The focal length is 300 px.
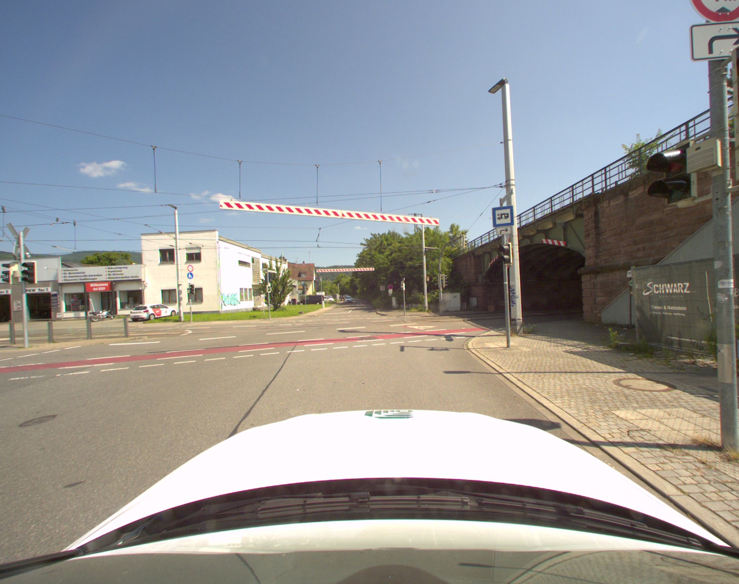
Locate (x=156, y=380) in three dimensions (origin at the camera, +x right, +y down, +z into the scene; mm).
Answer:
(-4372, 1801, 6321)

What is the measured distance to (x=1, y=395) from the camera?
554 cm

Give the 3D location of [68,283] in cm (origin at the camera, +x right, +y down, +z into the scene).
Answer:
(-3166, -89, 3307)

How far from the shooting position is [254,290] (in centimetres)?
4006

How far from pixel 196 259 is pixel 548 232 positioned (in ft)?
114

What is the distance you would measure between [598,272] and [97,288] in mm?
43459

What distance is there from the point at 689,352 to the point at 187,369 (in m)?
10.9

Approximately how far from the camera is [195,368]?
712cm

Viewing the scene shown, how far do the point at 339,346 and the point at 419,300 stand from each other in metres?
22.0

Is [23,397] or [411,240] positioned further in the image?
[411,240]

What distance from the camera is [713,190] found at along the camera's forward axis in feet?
8.46

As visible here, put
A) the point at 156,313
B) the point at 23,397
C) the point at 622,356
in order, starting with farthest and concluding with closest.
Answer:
the point at 156,313
the point at 622,356
the point at 23,397

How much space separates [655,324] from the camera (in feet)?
20.5

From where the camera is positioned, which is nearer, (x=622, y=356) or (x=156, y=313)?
(x=622, y=356)

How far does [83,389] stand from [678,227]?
16.5 m

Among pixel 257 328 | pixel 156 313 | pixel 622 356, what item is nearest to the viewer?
pixel 622 356

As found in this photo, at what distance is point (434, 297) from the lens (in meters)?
30.5

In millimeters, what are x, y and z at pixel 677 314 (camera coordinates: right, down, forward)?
(6285, 462, 5676)

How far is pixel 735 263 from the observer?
4576 mm

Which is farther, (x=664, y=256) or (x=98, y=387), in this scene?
(x=664, y=256)

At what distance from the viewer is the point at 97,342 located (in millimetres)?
12887

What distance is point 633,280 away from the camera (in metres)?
10.5

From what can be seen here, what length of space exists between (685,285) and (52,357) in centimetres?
1673
